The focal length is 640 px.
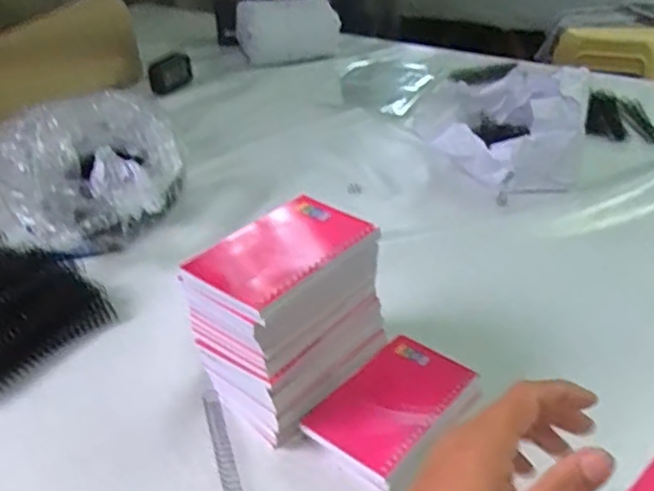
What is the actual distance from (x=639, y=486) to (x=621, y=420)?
233 millimetres

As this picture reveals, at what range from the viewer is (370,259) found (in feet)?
1.668

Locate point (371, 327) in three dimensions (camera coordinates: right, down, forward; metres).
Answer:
(0.038, 0.069, 0.537)

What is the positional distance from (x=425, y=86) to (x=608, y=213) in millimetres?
454

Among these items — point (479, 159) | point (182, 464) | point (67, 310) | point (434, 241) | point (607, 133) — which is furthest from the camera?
point (607, 133)

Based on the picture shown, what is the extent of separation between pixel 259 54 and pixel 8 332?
0.783 metres

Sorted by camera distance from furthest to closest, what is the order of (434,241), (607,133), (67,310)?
(607,133)
(434,241)
(67,310)

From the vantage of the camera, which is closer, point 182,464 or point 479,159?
point 182,464

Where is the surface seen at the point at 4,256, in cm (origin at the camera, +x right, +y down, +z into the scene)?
(-33.2, 1.1, 67.5)

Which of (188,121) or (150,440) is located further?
(188,121)

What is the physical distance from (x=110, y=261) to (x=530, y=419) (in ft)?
1.771

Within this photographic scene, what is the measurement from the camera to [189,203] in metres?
0.859

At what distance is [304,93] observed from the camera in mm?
1106

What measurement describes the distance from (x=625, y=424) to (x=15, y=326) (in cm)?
54.9

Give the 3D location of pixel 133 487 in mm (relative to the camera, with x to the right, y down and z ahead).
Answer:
(-161, 203, 543)

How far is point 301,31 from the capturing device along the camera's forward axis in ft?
3.971

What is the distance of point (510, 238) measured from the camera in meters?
0.738

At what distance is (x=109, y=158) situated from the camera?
739mm

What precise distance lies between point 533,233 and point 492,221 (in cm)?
5.2

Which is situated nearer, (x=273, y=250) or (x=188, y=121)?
(x=273, y=250)

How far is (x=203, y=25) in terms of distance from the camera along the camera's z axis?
54.77 inches

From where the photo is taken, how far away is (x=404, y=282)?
26.43 inches

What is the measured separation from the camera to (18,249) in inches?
27.26
